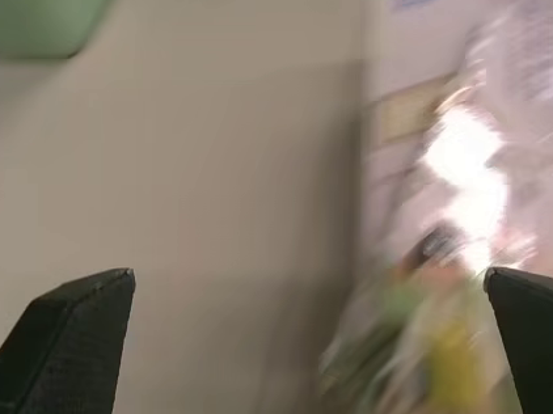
From the camera, how far is the spot at pixel 447,332 in millimeters? A rough figure will do. Roughly 113 millimetres from the viewpoint.
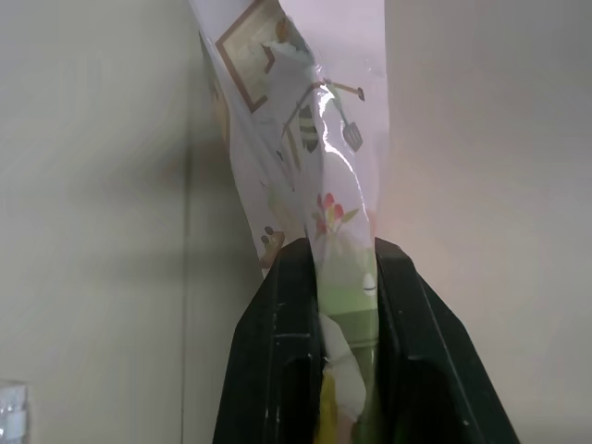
From the camera, how far is the spot at pixel 216,69 in millimeters? A rough figure will do. Roughly 111 millimetres from the viewpoint.
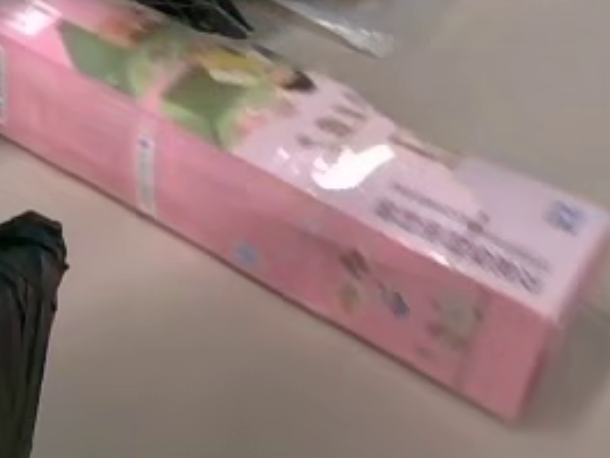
From the camera, how far is the spot at pixel 127,26 in millimeters? A rough figure will do. Roughly 340 millimetres from the viewpoint.
